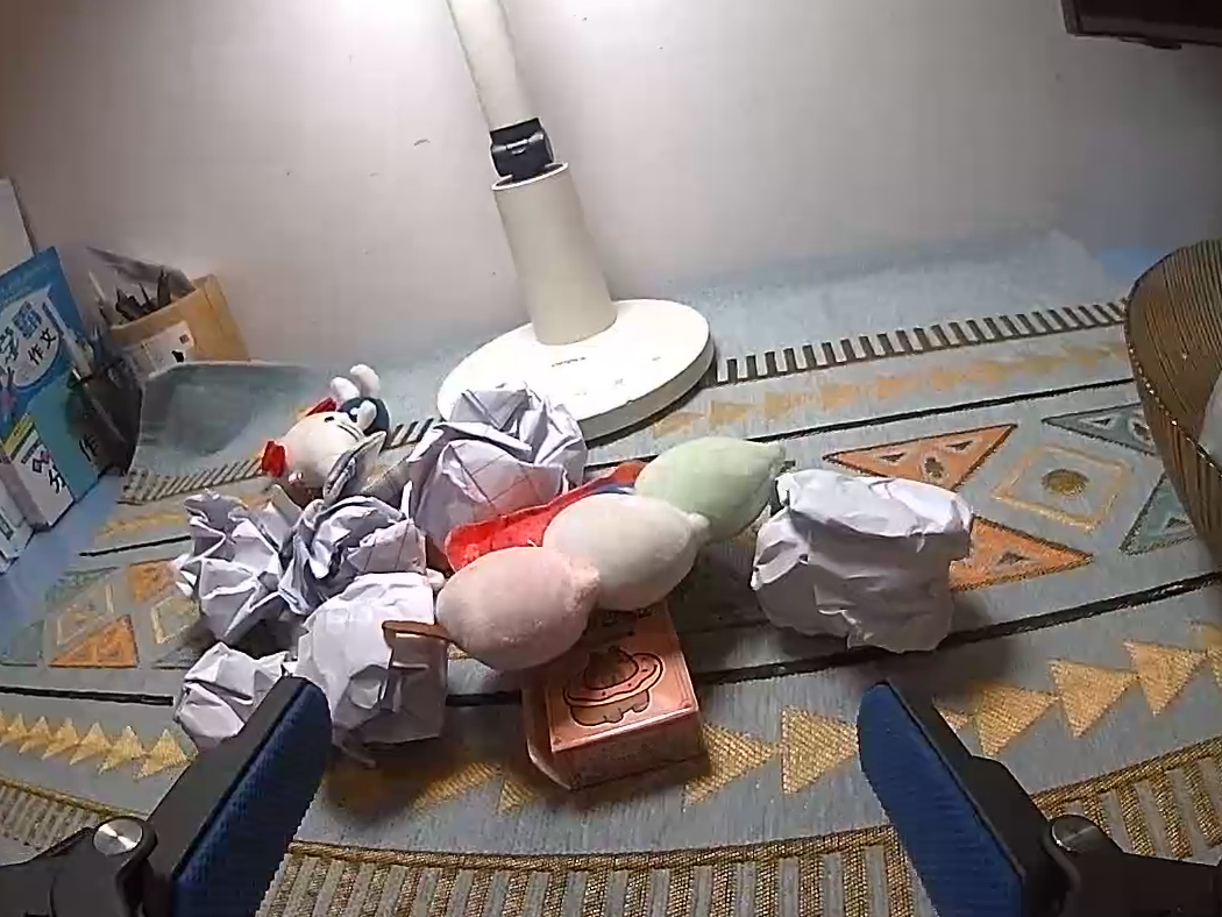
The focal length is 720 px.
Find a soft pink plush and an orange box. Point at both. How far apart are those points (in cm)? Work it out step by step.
Soft pink plush: at (513, 610), depth: about 18.3 cm
Orange box: at (611, 710), depth: about 18.3 cm
Offset in the image plane: about 3.7 cm
Depth offset = 18.3 - 18.3 = 0.0 cm
Straight-line distance = sqrt(offset in the image plane^2 + depth offset^2) = sqrt(3.7^2 + 0.0^2) = 3.7 cm
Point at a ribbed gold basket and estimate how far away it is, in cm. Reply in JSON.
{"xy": [1179, 327], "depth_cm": 19.1}
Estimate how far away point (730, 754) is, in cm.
18.4
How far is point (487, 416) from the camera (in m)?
0.296
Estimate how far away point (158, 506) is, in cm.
44.2
